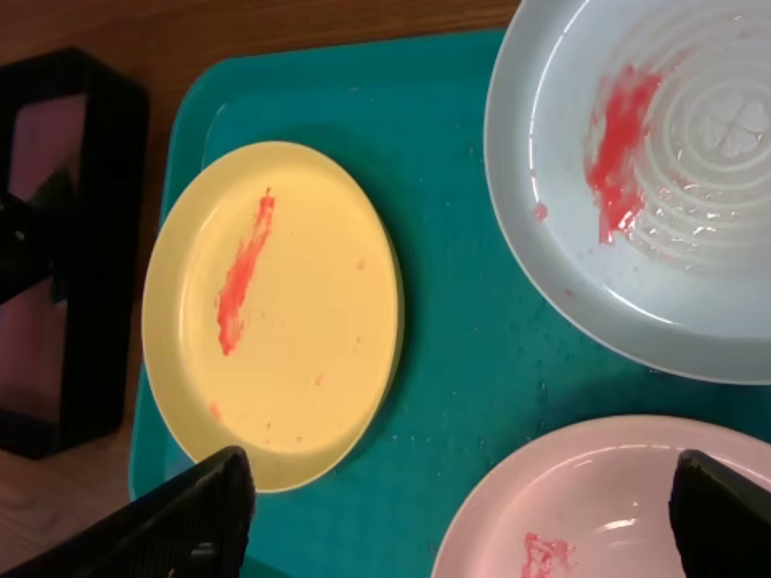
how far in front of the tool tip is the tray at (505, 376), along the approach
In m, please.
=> About 0.127 m.
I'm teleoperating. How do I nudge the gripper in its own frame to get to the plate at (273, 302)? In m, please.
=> Left: 0.107 m; down: 0.060 m; forward: 0.194 m.
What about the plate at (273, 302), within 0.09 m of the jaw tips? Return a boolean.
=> False
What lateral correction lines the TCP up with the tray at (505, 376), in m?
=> Right: 0.020 m.
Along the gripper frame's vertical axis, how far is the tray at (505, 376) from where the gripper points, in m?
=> Down: 0.064 m.
